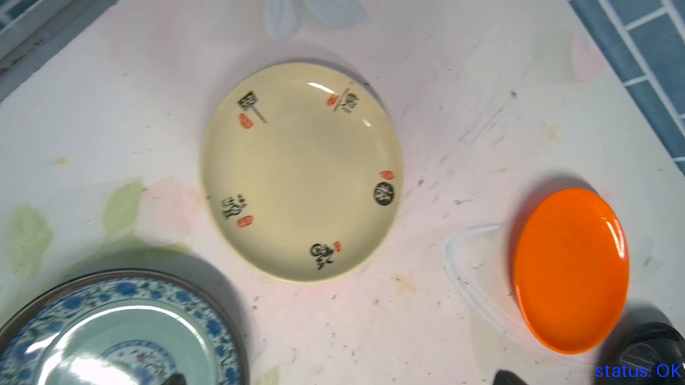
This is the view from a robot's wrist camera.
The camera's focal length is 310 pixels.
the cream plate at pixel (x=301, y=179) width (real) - 6.1 inches
